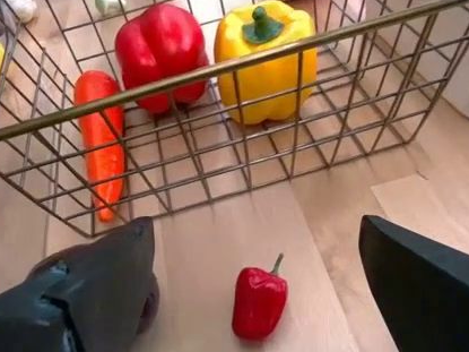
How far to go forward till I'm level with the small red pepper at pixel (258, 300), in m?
0.054 m

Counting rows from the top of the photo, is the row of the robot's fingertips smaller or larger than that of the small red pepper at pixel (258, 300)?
smaller

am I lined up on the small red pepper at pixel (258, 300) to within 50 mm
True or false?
false

